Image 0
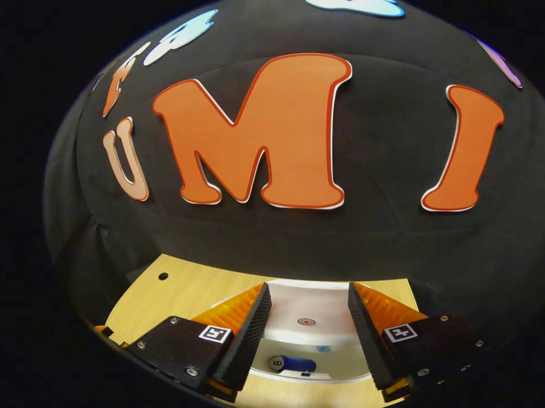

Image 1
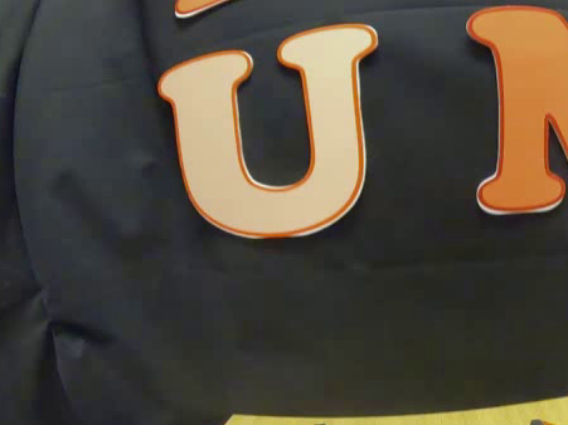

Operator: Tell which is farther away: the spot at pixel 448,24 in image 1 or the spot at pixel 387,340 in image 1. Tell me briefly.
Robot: The spot at pixel 387,340 in image 1 is further.
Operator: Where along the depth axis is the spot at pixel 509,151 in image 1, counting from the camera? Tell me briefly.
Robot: Somewhere near 16.3 in.
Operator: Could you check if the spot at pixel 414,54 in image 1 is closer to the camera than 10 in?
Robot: No.
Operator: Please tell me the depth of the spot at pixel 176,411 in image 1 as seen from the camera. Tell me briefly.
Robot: That's 24.5 in.
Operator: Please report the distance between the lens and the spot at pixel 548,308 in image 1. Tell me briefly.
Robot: It's 17.0 in away.
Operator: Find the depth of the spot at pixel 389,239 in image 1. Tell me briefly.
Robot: It's 18.9 in away.
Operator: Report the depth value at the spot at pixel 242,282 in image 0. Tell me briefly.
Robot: The spot at pixel 242,282 in image 0 sits about 23.1 in away.
